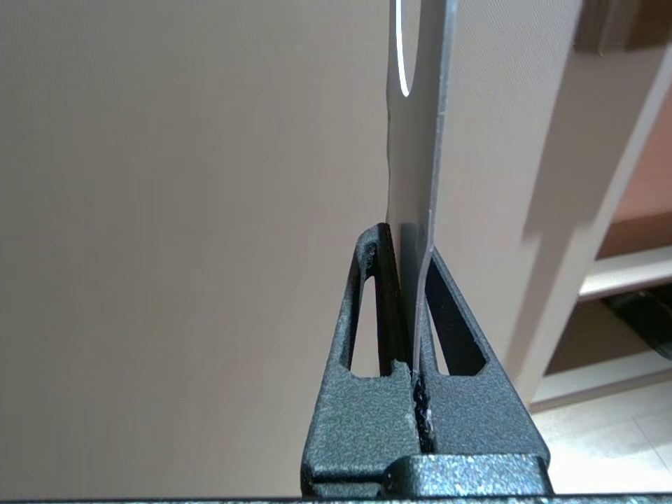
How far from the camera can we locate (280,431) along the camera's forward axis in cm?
55.3

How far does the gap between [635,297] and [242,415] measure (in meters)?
0.977

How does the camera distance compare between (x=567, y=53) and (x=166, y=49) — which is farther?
(x=567, y=53)

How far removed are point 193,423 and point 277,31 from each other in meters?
0.411

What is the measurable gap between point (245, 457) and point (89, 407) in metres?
0.214

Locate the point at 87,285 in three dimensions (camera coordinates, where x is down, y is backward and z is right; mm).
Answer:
(25, -341, -183)

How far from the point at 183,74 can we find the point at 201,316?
0.675 feet

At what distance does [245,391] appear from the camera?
0.480 metres

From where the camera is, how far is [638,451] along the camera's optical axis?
0.901 metres

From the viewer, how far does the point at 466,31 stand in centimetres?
27.5

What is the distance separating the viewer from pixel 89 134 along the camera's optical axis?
0.269 meters

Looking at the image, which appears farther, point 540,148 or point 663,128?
point 663,128

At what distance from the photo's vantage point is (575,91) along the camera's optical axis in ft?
1.050

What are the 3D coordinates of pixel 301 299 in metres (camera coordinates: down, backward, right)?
(0.043, -0.406, -0.030)

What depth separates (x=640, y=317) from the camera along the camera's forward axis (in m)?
1.009

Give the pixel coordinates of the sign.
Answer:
(414, 154)

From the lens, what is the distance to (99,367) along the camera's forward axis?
1.323 feet

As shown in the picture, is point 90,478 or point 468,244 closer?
point 468,244
